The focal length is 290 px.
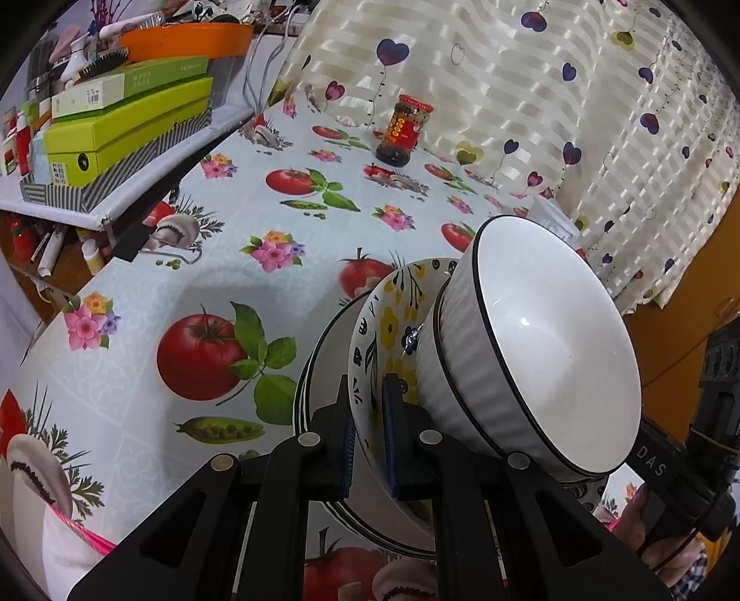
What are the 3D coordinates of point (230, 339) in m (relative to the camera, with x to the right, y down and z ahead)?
(-0.100, 0.021, 0.189)

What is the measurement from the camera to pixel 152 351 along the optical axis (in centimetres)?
15.9

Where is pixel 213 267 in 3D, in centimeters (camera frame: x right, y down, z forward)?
(-13.3, -3.7, 21.9)

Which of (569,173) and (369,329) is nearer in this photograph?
(369,329)

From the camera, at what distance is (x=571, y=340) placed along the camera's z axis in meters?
0.137

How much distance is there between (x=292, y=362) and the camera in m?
0.196

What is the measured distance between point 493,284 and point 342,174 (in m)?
0.330

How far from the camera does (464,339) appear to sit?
8.1 cm

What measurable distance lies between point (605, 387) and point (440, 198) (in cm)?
41.7

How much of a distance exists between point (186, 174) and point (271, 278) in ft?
0.645

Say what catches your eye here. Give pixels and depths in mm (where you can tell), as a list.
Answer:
- tomato-print tablecloth (222, 258): 227 mm
- orange basin (184, 39)
- red-lidded sauce jar (404, 131): 426 mm
- yellow-flowered bowl (393, 323): 140 mm

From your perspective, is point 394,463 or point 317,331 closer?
point 394,463

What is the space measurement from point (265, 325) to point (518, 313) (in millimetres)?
175

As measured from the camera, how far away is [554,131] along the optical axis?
49.3 centimetres

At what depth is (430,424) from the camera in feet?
0.280

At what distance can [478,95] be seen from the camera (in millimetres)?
463

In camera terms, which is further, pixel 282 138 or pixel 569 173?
pixel 569 173

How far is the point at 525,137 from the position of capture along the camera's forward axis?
0.522m
